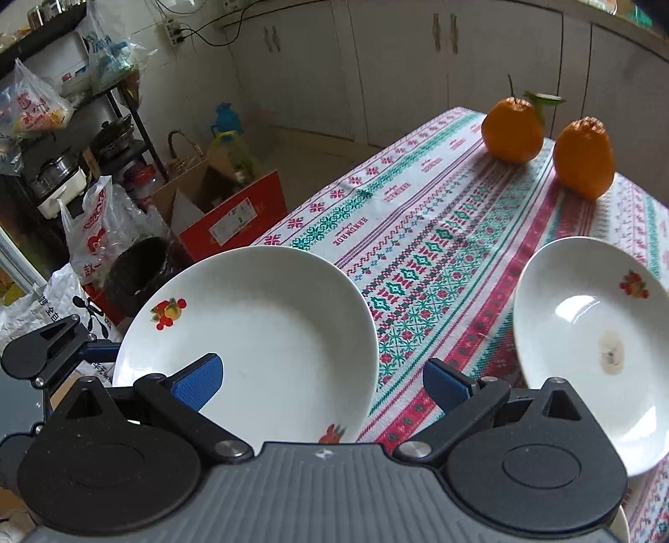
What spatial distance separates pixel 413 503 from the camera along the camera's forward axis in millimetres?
41

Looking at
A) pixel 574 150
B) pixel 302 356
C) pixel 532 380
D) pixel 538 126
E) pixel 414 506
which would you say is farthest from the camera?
pixel 538 126

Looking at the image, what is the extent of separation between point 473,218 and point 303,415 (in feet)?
0.73

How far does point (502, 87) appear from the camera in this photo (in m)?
0.69

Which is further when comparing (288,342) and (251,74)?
(251,74)

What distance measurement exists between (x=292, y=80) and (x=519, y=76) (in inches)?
40.39

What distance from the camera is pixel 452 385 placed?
103 mm

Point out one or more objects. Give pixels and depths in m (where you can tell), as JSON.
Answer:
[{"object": "plate", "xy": [250, 346], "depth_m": 0.215}, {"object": "bowl", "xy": [593, 359]}]

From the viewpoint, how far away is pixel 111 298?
29.63 inches

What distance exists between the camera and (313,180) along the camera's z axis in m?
1.36

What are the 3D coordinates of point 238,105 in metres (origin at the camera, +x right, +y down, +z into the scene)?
(-0.493, -1.055, 1.537)

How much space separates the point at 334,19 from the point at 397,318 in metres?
1.23

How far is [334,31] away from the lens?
90.9 cm

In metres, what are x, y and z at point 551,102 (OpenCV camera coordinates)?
(0.243, -0.197, 0.220)

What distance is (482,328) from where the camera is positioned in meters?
0.19

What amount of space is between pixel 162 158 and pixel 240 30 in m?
0.80

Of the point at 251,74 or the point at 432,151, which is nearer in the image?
the point at 432,151

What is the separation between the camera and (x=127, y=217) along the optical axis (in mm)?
902
